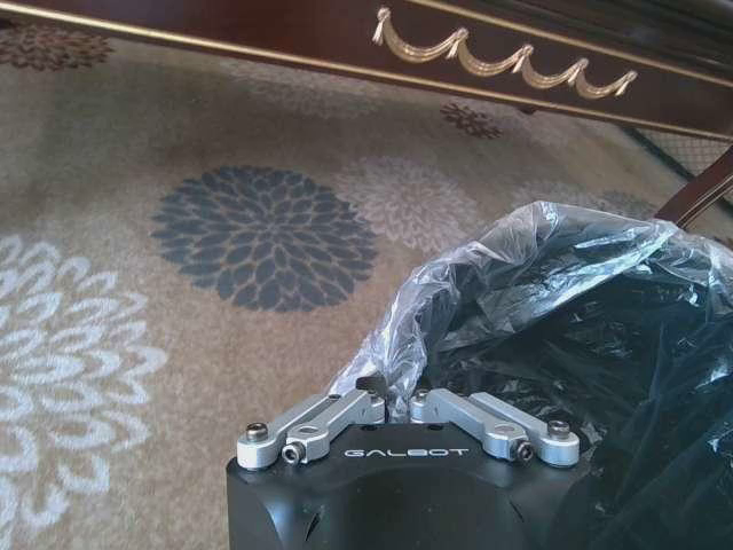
Question: Roughly how far is pixel (220, 75) from pixel (493, 81) in the actual scene in centimeters?
Answer: 77.2 cm

Question: Quick check: how far is pixel (597, 147) from pixel (695, 131) in centimeters?
Answer: 76.8 cm

Question: What depth does the camera see pixel (493, 81) at in centimeters?
Answer: 64.3 cm

Question: Estimate the camera's range to pixel (117, 419). [centimeters]
Answer: 50.0 cm

Question: Depth ordering question: pixel (235, 414) in front of pixel (695, 131) relative to the camera? Answer yes or no.
Answer: Yes

Question: farther from camera: pixel (443, 39) or pixel (597, 147)?
Answer: Pixel (597, 147)

Question: From the camera, how far is pixel (220, 75) in centimeters?
Answer: 113.0 cm

